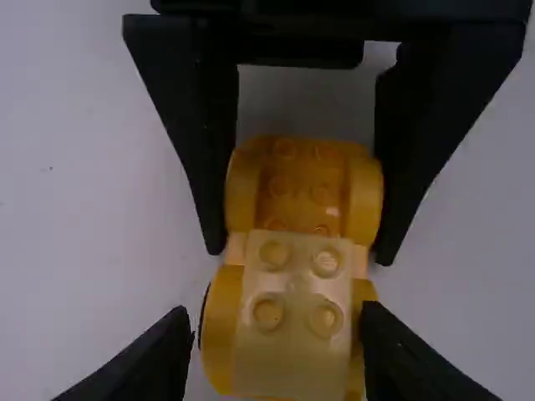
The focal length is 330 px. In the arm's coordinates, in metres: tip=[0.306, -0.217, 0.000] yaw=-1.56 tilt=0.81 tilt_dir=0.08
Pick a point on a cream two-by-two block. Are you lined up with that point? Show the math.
Cream two-by-two block: pixel (292, 335)
Where the gripper would land, going straight down: (276, 322)
Error right in the image ≈ 0.005 m
Error up in the image ≈ -0.004 m
Image right, in the arm's axes = (cos(yaw), sin(yaw)) = (cos(-1.56), sin(-1.56)) = (0.011, -1.000)
Image up, in the arm's axes = (-sin(yaw), cos(yaw)) = (1.000, 0.011)
Move = error right × image right + error up × image up = 0.005 × (0.011, -1.000) + (-0.004) × (1.000, 0.011) = (-0.004, -0.005) m
Goal = tip + move = (0.306, -0.217) + (-0.004, -0.005) = (0.302, -0.222) m
Distance to move = √((-0.004)² + (-0.005)²) = 0.006 m
Lined up (within 0.02 m)? 0.006 < 0.02, so yes
